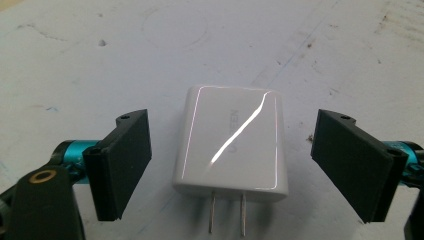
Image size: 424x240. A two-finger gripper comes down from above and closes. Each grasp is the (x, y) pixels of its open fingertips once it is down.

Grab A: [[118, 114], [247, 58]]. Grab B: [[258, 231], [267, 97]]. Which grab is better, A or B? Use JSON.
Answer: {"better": "B", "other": "misses"}

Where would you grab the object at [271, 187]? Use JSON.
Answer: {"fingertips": [[162, 146], [295, 154]]}

